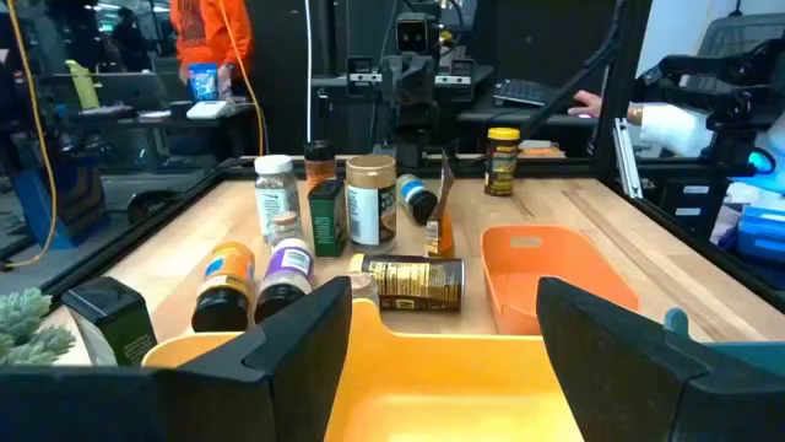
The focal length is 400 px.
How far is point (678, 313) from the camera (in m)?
0.249
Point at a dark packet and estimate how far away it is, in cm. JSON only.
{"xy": [440, 231], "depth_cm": 43.9}
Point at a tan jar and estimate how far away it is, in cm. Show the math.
Pixel: (372, 200)
Edge pixels: (347, 204), (395, 204)
Apparent span = 395 - 347 = 48 px
Actual span: about 5.6 cm
Distance from the camera = focal length * actual span / apparent span = 400 * 5.6 / 48 = 46.7 cm
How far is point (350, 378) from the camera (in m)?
0.279
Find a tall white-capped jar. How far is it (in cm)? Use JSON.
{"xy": [275, 192], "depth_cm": 48.2}
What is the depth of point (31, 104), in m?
1.900
